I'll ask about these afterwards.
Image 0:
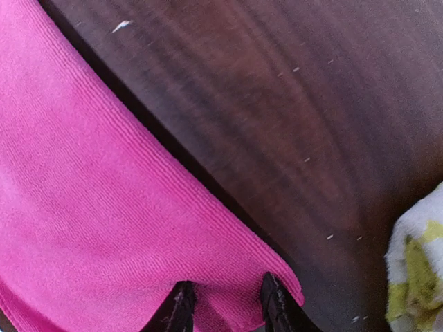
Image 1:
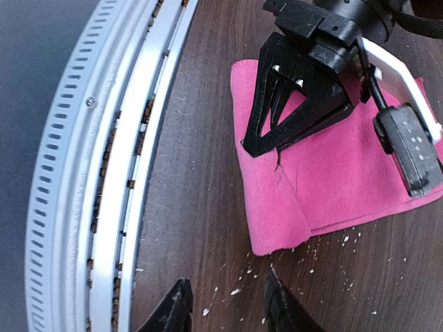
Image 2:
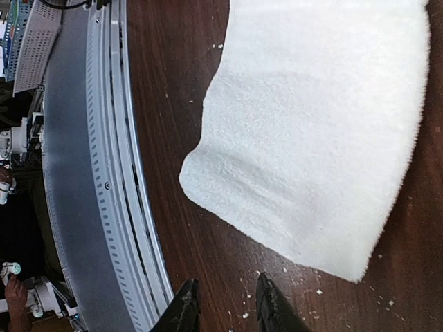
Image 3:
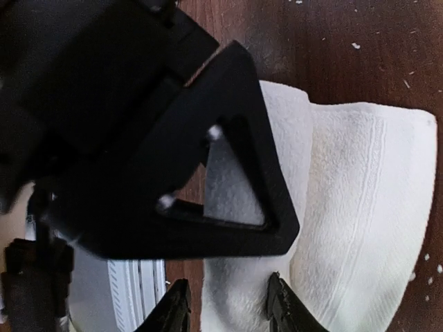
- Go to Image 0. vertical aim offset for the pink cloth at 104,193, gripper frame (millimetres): up by 41
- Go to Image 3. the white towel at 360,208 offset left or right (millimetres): right by 64
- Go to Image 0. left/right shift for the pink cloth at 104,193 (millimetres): left by 51
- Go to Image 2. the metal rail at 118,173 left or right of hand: left
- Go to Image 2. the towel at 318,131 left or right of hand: right
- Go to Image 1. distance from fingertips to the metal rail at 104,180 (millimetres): 159
